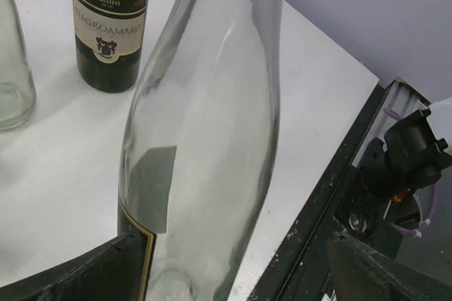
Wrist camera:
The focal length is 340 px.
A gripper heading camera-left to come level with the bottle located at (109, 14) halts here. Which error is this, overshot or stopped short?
Stopped short
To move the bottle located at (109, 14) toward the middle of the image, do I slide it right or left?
Right
